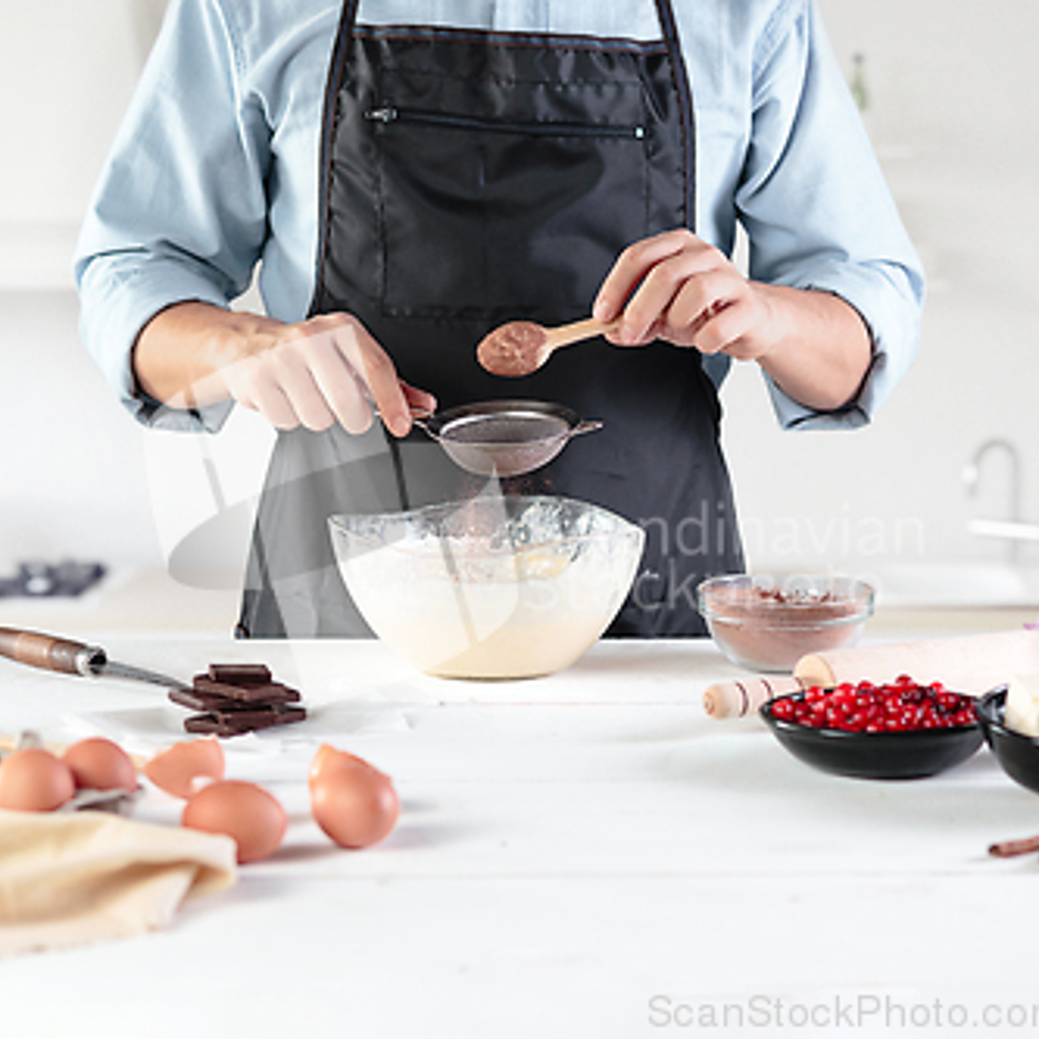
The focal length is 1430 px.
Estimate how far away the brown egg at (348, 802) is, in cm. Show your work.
Opposite edges: (346, 751), (346, 848)
True size ≈ 5.6 cm
Apparent size = 848 - 751 = 97 px
Distance = focal length · true size / apparent size = 1430 · 5.6 / 97 = 82.6 cm
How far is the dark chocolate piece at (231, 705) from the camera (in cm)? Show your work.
Opposite edges: (170, 700), (298, 702)
True size ≈ 9.9 cm
Apparent size = √((298 - 170)² + (702 - 700)²) = 128 px
Distance = focal length · true size / apparent size = 1430 · 9.9 / 128 = 110.6 cm
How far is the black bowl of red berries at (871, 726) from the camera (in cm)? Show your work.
Opposite edges: (776, 738), (977, 712)
True size ≈ 13.5 cm
Apparent size = √((977 - 776)² + (738 - 712)²) = 203 px
Distance = focal length · true size / apparent size = 1430 · 13.5 / 203 = 95.1 cm
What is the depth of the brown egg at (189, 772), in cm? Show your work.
Opposite edges: (151, 783), (221, 746)
True size ≈ 5.0 cm
Apparent size = √((221 - 151)² + (783 - 746)²) = 79 px
Distance = focal length · true size / apparent size = 1430 · 5.0 / 79 = 90.5 cm
